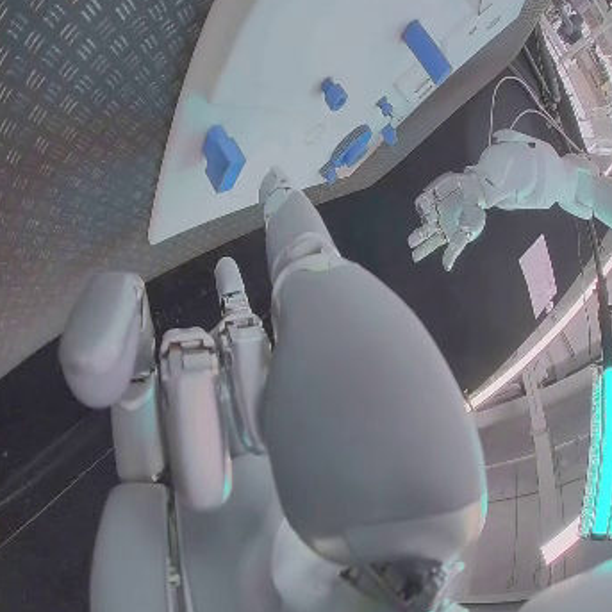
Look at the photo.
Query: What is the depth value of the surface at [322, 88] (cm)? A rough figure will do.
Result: 13cm
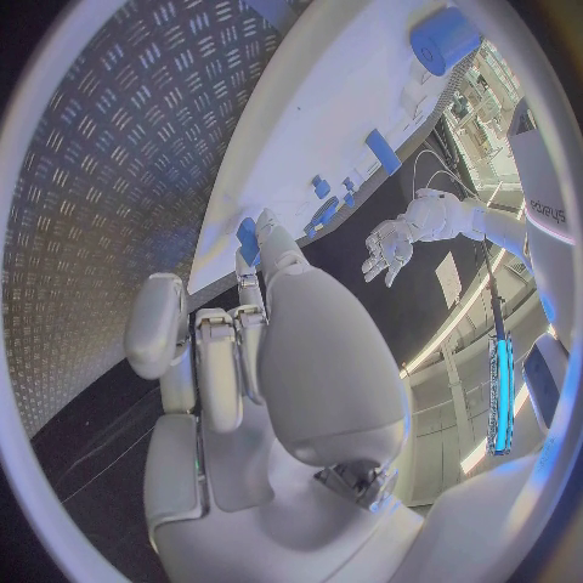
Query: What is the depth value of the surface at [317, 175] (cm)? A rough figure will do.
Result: 13cm
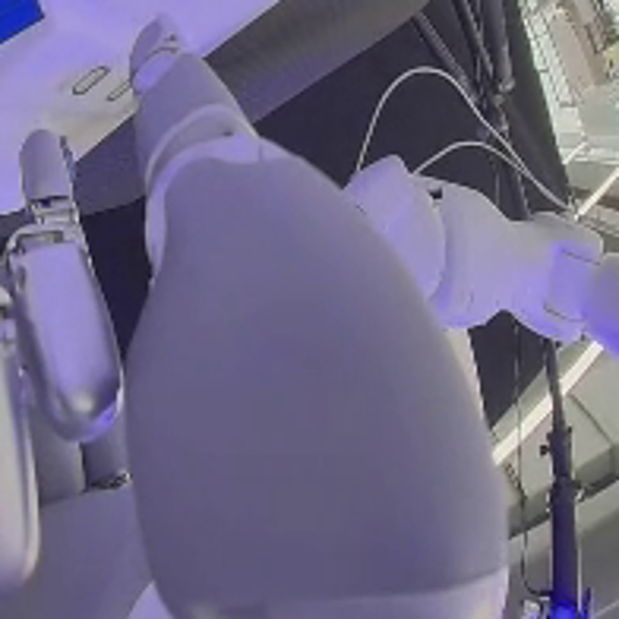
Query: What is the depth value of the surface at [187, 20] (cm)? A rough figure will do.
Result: 20cm
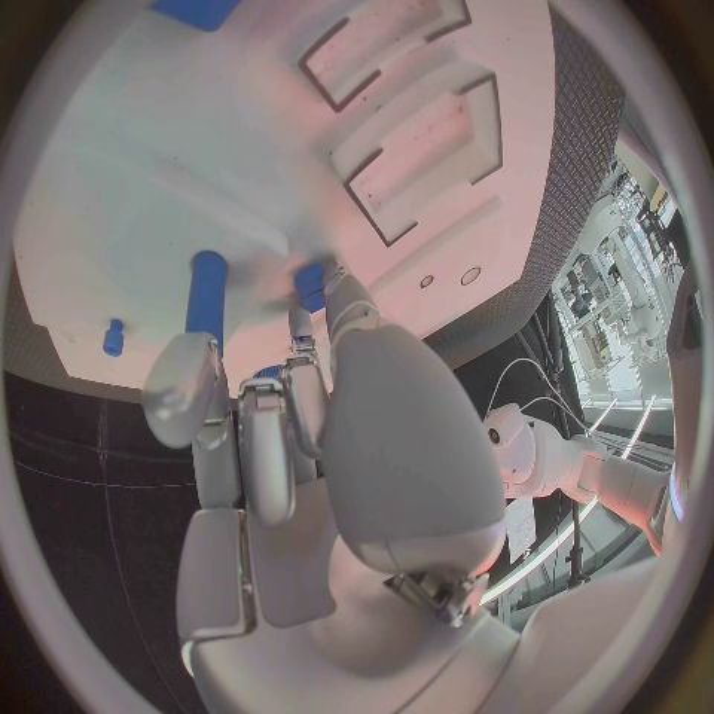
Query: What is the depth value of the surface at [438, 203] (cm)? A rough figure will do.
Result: 8cm
